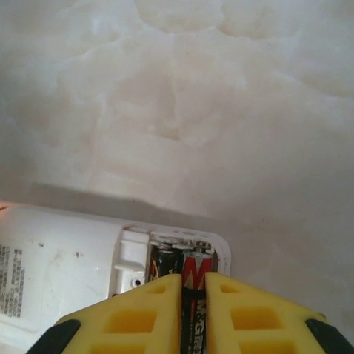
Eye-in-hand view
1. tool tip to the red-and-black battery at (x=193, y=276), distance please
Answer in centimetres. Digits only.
0.4
